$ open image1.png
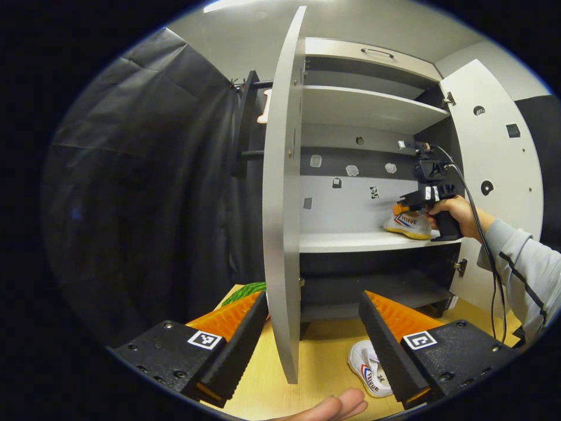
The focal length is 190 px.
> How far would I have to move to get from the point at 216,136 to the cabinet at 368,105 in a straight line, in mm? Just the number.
760
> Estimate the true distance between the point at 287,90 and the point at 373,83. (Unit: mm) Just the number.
616
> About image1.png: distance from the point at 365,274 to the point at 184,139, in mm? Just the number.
929
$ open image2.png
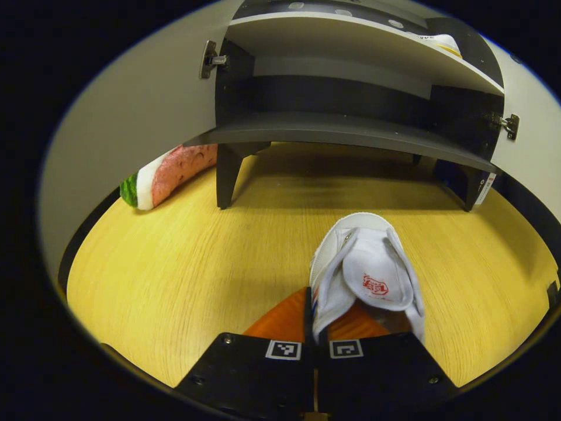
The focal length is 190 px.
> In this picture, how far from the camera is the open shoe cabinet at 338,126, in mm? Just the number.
201
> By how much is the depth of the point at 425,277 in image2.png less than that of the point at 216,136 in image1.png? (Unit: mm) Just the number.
740
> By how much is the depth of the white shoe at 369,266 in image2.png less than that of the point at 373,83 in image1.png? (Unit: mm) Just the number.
335
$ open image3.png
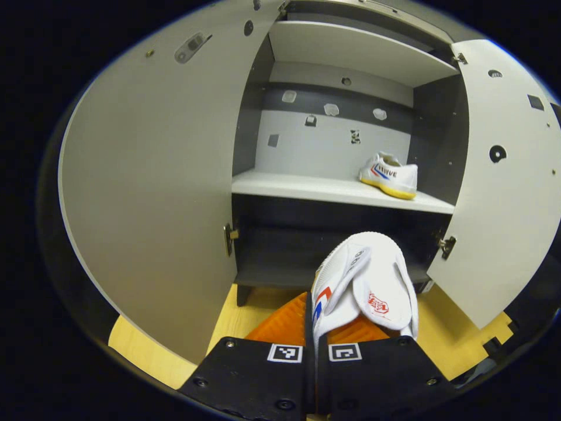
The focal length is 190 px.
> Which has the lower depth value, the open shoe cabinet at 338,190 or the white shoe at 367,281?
white shoe
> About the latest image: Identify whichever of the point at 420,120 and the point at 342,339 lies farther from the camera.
point at 420,120
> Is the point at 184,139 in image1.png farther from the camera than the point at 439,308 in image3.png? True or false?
true
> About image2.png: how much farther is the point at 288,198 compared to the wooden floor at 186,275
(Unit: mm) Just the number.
107
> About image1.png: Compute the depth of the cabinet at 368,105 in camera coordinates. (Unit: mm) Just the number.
428
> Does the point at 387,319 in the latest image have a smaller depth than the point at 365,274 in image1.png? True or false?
true
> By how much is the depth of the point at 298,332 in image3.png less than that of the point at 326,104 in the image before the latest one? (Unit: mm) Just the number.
281
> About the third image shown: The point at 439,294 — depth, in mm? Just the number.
360
